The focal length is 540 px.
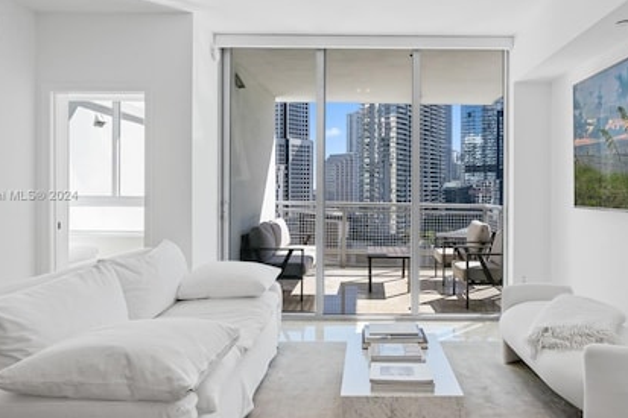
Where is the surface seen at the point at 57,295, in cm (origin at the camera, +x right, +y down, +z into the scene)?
(-104, 35, 233)

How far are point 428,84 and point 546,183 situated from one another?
1463 mm

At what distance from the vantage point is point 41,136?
464 cm

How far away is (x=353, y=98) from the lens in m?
5.20

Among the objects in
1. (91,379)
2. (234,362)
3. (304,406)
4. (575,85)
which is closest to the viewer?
(91,379)

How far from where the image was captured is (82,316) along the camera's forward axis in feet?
7.82

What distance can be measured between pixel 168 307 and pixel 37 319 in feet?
4.60

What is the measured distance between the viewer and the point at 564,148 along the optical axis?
4.46 m

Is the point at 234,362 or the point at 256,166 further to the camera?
the point at 256,166

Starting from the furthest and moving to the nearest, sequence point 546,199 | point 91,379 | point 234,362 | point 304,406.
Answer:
point 546,199, point 304,406, point 234,362, point 91,379

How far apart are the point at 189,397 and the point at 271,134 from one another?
3.70m

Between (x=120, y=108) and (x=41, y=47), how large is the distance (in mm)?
1766

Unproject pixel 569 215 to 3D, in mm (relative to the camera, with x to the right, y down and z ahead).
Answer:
(2180, 52, 4416)

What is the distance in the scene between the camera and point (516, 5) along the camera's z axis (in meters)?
3.96

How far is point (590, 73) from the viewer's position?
3.93 meters

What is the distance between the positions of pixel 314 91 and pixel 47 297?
3.44m

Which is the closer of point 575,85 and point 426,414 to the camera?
point 426,414

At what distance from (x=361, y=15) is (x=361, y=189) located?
1.65m

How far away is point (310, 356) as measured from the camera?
158 inches

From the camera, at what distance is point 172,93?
4.56m

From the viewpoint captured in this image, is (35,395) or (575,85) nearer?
(35,395)

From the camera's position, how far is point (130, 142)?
21.1 feet

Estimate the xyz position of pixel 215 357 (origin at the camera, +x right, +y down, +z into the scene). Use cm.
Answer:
(-36, 56, 210)
